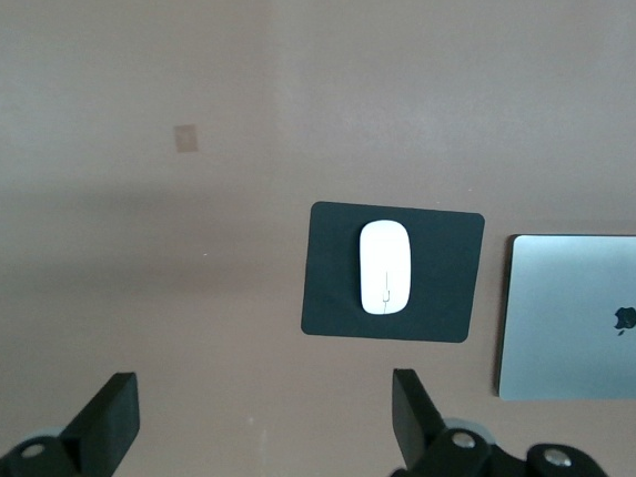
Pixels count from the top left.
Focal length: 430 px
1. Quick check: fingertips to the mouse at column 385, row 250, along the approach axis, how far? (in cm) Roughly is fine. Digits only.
33
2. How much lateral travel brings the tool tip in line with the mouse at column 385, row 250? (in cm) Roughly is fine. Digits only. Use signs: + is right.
11
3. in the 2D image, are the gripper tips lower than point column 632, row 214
yes
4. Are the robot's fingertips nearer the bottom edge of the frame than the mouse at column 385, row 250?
yes
